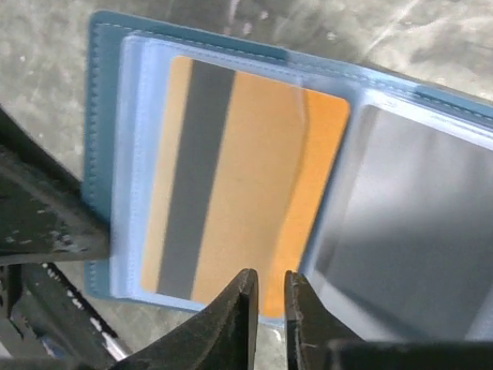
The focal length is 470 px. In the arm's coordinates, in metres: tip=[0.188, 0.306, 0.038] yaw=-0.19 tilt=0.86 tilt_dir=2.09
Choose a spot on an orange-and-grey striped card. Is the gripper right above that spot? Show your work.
Orange-and-grey striped card: pixel (251, 129)
Where the gripper would land: (307, 265)
Gap right in the image ≈ -0.009 m
Gap up in the image ≈ 0.048 m
Image right, in the arm's axes = (cos(yaw), sin(yaw)) = (cos(-0.19), sin(-0.19)) = (0.982, -0.189)
Image up, in the arm's axes = (-sin(yaw), cos(yaw)) = (0.189, 0.982)
Move = gap right × image right + gap up × image up = -0.009 × (0.982, -0.189) + 0.048 × (0.189, 0.982) = (0.000, 0.049) m
Target = tip + move = (0.188, 0.306) + (0.000, 0.049) = (0.188, 0.355) m
Length of the move = √(0.000² + 0.049²) = 0.049 m
Lined up (within 0.02 m)? 0.049 ≥ 0.02, so no
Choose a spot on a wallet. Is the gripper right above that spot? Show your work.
Wallet: pixel (282, 161)
Where the gripper would land: (307, 265)
Gap right in the image ≈ -0.003 m
Gap up in the image ≈ 0.037 m
Image right, in the arm's axes = (cos(yaw), sin(yaw)) = (cos(-0.19), sin(-0.19)) = (0.982, -0.189)
Image up, in the arm's axes = (-sin(yaw), cos(yaw)) = (0.189, 0.982)
Move = gap right × image right + gap up × image up = -0.003 × (0.982, -0.189) + 0.037 × (0.189, 0.982) = (0.004, 0.037) m
Target = tip + move = (0.188, 0.306) + (0.004, 0.037) = (0.192, 0.343) m
Length of the move = √(0.004² + 0.037²) = 0.037 m
Lined up (within 0.02 m)? 0.037 ≥ 0.02, so no
